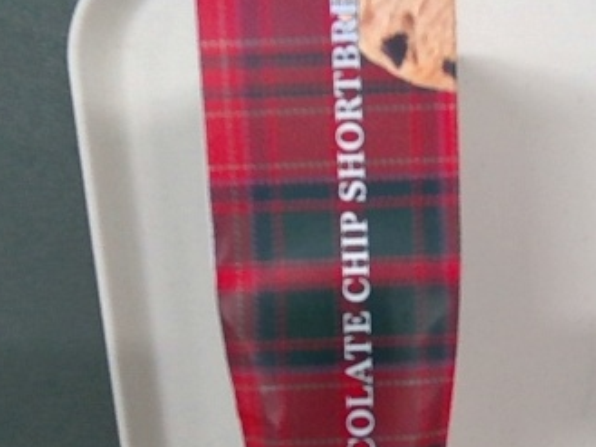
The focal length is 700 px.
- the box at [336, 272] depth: 11cm
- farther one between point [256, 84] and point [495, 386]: Point [495, 386]
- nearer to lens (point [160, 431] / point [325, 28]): Point [325, 28]
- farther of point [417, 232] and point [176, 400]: Point [176, 400]
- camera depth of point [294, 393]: 11cm
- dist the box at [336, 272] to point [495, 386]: 12cm
